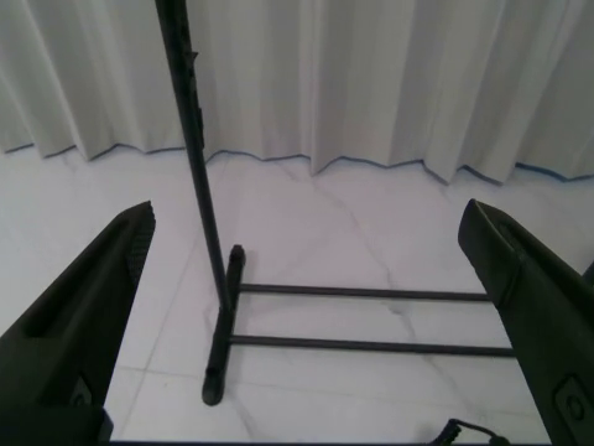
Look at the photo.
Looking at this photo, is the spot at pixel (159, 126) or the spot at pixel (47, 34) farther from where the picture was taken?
The spot at pixel (159, 126).
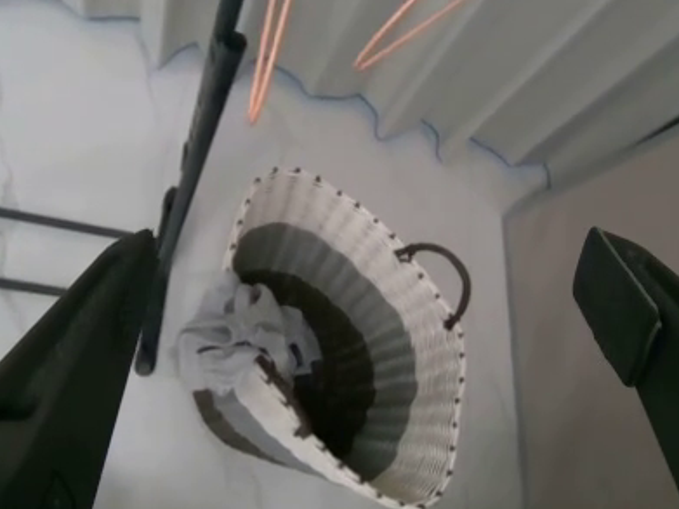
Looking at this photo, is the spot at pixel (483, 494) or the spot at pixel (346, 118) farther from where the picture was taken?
The spot at pixel (346, 118).
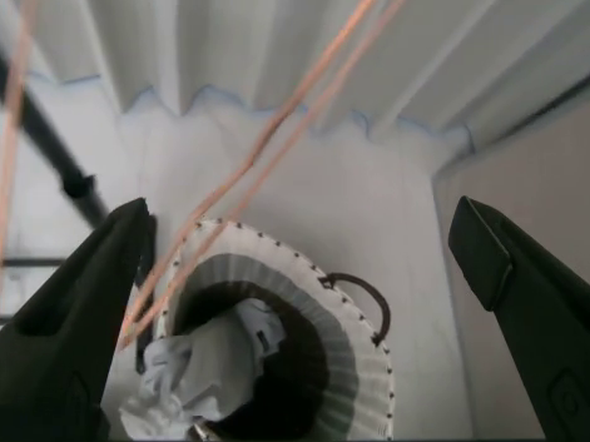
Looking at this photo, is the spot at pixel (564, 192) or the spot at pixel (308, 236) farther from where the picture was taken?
The spot at pixel (308, 236).
